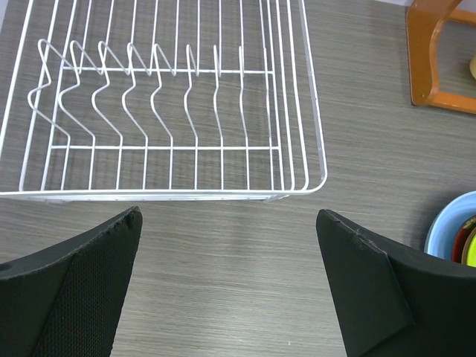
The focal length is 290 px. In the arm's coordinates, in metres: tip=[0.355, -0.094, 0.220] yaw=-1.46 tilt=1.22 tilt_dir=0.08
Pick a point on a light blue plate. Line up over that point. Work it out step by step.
Light blue plate: pixel (445, 227)
Going straight down, the gripper lands at: (216, 253)
Offset right in the image ≈ 0.280 m
Offset up in the image ≈ 0.030 m
Image right, in the arm's axes = (cos(yaw), sin(yaw)) = (cos(-1.46), sin(-1.46)) = (0.111, -0.994)
Image up, in the arm's axes = (-sin(yaw), cos(yaw)) = (0.994, 0.111)
Move = offset right × image right + offset up × image up = 0.280 × (0.111, -0.994) + 0.030 × (0.994, 0.111) = (0.061, -0.275) m
Target = tip + move = (0.355, -0.094) + (0.061, -0.275) = (0.416, -0.369) m
Distance to move = √(0.061² + (-0.275)²) = 0.282 m
Lined up before the move (within 0.02 m)? 0.282 ≥ 0.02, so no
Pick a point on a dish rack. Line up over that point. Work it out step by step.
Dish rack: pixel (198, 85)
Going straight down, the gripper lands at: (216, 253)
Offset right in the image ≈ -0.029 m
Offset up in the image ≈ 0.222 m
Image right, in the arm's axes = (cos(yaw), sin(yaw)) = (cos(-1.46), sin(-1.46)) = (0.111, -0.994)
Image up, in the arm's axes = (-sin(yaw), cos(yaw)) = (0.994, 0.111)
Move = offset right × image right + offset up × image up = -0.029 × (0.111, -0.994) + 0.222 × (0.994, 0.111) = (0.217, 0.053) m
Target = tip + move = (0.355, -0.094) + (0.217, 0.053) = (0.572, -0.041) m
Distance to move = √(0.217² + 0.053²) = 0.223 m
Lined up before the move (within 0.02 m)? 0.223 ≥ 0.02, so no
